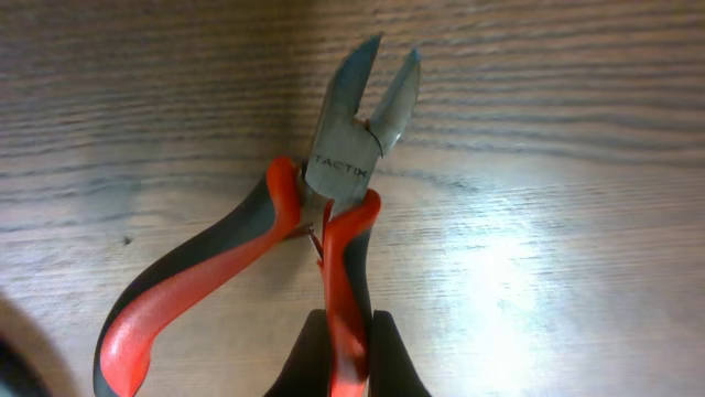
estimated 3D distance, point <429, 62> to point <459, 175> = 1.4 inches
depth of point <429, 62> = 3.8 inches
additional distance point <277, 354> beyond point <65, 118> = 1.7 inches
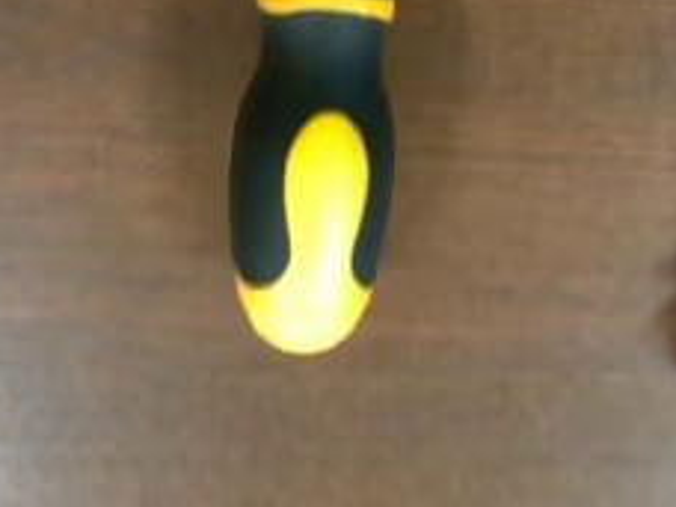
estimated 3D distance, point <481, 375> to point <386, 111> = 2.8 inches
depth of point <31, 345> = 8.5 inches
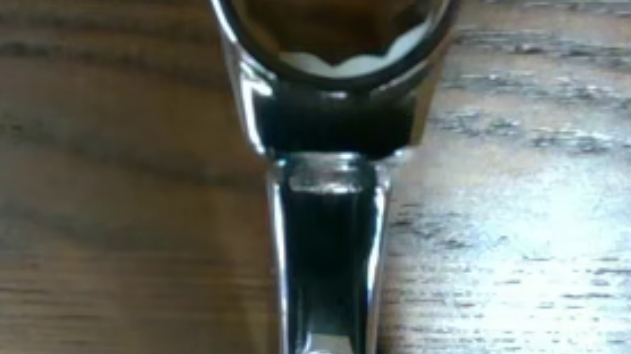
estimated 3D distance, point <502, 239> to point <427, 209> = 0.4 inches
depth of point <48, 255> = 3.2 inches
